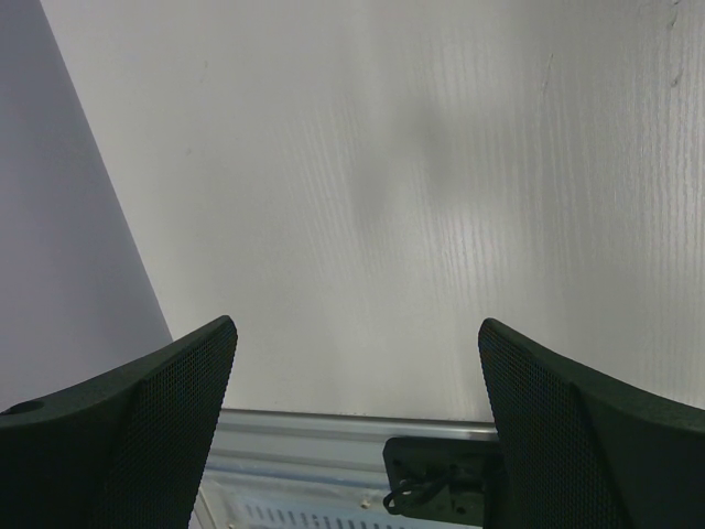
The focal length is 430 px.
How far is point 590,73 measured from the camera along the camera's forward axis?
19.1 centimetres

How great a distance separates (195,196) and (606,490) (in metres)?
0.273

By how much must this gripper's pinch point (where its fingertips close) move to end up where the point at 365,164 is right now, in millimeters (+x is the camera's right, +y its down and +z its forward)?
(4, -78, 91)

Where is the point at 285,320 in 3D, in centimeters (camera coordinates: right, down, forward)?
(-5.2, 3.7, 30.0)

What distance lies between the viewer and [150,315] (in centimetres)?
34.5

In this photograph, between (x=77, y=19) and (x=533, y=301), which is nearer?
(x=533, y=301)

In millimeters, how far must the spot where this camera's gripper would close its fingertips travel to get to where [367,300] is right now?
125

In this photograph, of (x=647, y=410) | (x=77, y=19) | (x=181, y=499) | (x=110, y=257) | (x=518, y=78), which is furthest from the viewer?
(x=110, y=257)

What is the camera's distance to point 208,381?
12.4 cm

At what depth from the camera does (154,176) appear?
0.945 feet

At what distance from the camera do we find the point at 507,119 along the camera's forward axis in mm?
209

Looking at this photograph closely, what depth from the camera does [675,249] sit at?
0.207m

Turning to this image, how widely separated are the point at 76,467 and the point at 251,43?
0.228 metres

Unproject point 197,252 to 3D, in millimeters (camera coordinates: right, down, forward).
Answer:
(-114, -10, 302)

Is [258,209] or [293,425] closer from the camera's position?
[258,209]

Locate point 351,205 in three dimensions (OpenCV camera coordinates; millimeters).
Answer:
(-5, -36, 252)

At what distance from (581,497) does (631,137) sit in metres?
0.175

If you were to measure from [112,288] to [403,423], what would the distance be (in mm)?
249

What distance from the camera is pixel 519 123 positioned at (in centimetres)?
20.8

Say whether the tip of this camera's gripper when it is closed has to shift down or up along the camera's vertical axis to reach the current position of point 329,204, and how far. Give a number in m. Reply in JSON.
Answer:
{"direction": "up", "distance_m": 0.058}

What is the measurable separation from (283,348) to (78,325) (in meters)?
0.155

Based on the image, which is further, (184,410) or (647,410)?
(184,410)

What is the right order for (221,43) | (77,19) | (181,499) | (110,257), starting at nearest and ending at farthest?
1. (181,499)
2. (221,43)
3. (77,19)
4. (110,257)

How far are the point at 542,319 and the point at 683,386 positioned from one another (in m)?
0.083

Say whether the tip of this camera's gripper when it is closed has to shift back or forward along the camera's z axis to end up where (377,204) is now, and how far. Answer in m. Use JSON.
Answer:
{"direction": "forward", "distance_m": 0.098}

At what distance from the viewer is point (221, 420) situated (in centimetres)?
36.3

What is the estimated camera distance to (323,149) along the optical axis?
0.244 metres
